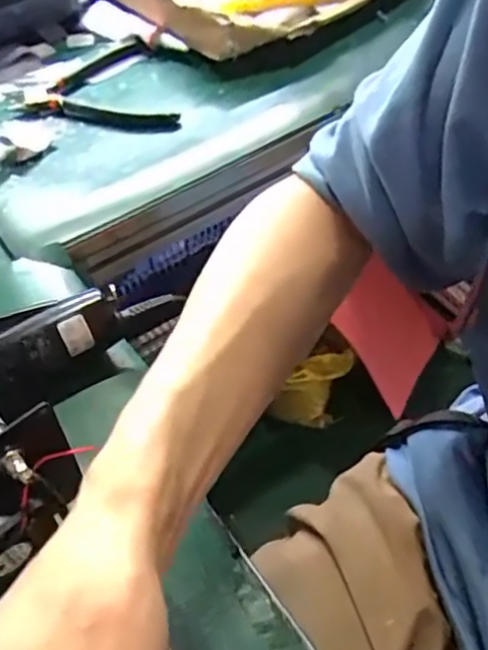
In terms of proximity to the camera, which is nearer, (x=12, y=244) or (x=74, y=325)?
(x=74, y=325)

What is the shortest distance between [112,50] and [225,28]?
0.383ft

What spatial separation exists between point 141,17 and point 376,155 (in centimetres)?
39.1

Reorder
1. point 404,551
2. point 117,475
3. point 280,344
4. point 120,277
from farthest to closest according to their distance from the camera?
point 120,277, point 404,551, point 280,344, point 117,475

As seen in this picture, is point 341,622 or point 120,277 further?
point 120,277

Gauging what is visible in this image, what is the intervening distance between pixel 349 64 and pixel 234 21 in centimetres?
10.7

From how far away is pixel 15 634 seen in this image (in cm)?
18.0

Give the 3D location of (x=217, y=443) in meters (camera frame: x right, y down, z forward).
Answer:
(-0.011, 0.049, 0.259)

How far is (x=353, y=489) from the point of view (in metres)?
0.453

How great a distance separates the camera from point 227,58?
0.558 meters

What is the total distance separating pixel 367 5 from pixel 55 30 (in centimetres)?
28.6

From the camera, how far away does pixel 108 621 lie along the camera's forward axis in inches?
7.13

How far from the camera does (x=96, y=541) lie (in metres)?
0.197

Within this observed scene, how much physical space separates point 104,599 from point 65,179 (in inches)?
15.29

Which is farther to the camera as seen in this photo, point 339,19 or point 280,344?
point 339,19

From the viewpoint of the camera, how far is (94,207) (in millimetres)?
498

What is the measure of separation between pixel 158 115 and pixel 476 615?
433 mm

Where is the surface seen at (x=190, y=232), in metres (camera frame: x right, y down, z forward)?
(-0.046, -0.076, 0.538)

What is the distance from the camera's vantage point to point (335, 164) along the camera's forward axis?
340 millimetres

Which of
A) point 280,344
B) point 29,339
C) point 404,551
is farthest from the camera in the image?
point 404,551

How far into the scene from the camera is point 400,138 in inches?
12.19

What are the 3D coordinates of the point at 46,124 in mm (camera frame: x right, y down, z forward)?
(-164, -164, 531)

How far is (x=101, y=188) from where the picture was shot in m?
0.505
